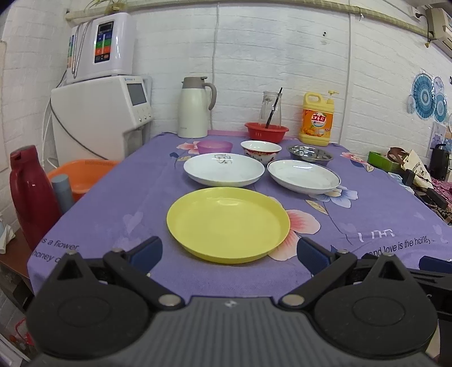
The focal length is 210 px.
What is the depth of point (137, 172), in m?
0.46
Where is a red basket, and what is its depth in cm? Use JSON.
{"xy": [273, 134], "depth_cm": 76.8}
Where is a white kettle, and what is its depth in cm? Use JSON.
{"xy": [195, 107], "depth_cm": 76.5}
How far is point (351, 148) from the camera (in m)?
0.98
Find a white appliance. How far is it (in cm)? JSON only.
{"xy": [107, 113], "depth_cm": 65.4}
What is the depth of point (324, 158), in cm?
56.4
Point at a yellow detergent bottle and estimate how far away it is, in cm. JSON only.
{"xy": [317, 110], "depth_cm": 79.7}
